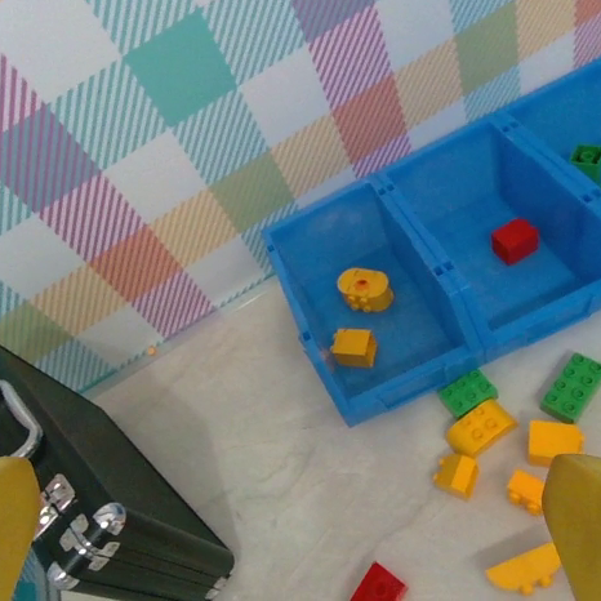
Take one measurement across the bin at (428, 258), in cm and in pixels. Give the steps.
Real span ≈ 24.7 cm
Opposite edges: (460, 130), (555, 329)
Span in pixels = √((555 - 460)² + (329 - 130)²) = 221 px
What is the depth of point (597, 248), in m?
0.482
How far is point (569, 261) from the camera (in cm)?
54.6
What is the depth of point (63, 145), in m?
0.519
